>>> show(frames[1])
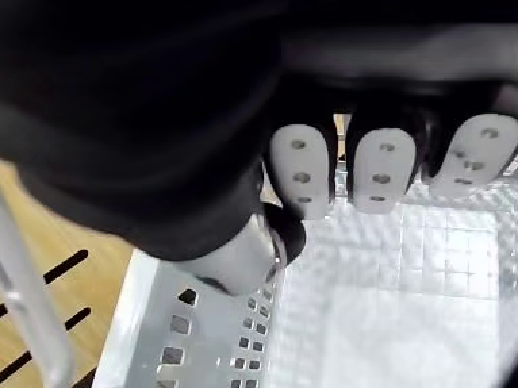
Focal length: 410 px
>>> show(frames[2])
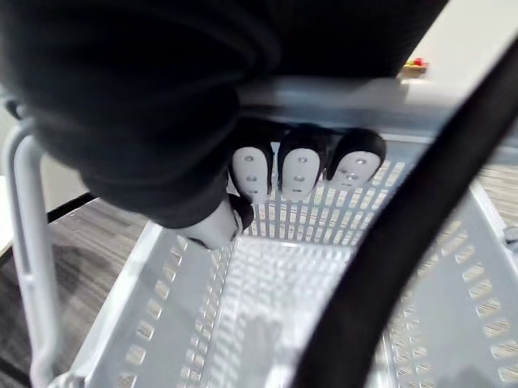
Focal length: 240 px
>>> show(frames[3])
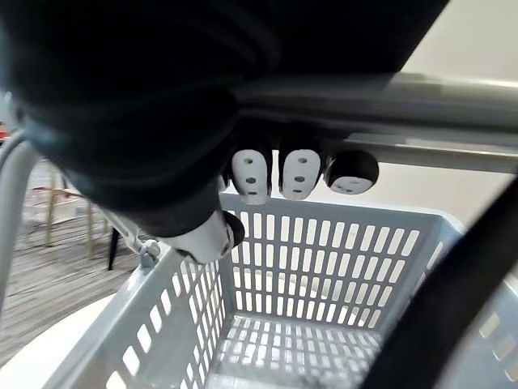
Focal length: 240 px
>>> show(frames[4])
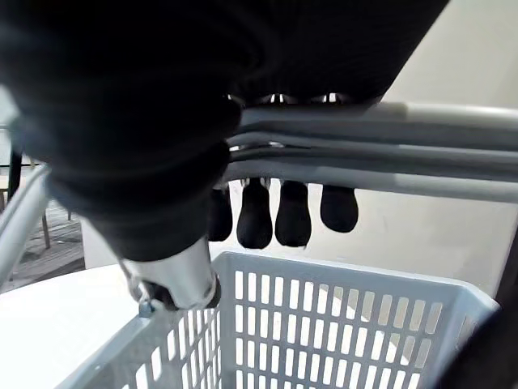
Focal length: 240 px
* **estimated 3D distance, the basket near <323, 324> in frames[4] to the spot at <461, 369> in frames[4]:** 109mm.
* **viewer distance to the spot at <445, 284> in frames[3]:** 89mm.
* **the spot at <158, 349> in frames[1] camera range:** 175mm.
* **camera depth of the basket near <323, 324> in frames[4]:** 249mm.
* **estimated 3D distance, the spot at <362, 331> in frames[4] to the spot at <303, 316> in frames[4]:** 102mm.
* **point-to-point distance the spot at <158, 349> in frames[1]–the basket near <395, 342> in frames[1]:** 214mm.
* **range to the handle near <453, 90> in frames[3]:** 62mm.
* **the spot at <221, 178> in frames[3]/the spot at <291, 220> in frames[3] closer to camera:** The spot at <221, 178> in frames[3].
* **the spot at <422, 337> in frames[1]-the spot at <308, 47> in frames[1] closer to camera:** The spot at <308, 47> in frames[1].
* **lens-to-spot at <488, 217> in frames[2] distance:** 170mm.
